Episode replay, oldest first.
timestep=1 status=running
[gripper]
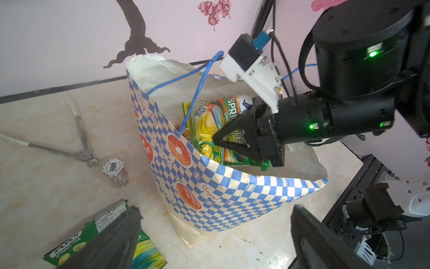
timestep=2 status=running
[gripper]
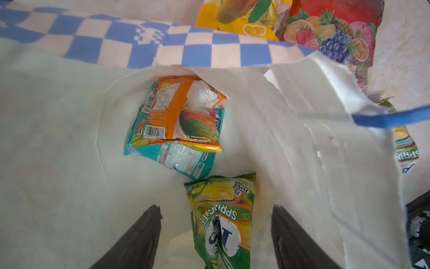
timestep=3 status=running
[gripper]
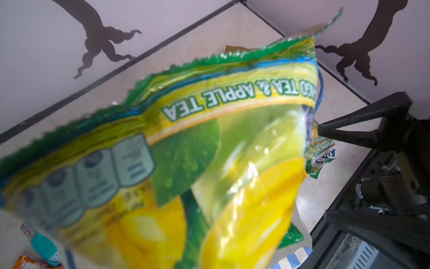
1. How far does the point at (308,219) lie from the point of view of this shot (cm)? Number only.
42.6
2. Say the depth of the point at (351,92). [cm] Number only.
54.4
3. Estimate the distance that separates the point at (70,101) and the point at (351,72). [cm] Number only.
97.5
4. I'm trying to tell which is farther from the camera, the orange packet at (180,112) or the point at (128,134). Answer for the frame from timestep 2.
point at (128,134)
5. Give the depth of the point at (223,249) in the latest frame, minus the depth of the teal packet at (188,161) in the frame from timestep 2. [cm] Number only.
-23.9
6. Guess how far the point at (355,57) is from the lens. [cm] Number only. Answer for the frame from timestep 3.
53.9
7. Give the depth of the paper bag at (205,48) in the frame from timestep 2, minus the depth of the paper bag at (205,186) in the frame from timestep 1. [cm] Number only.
-11.0
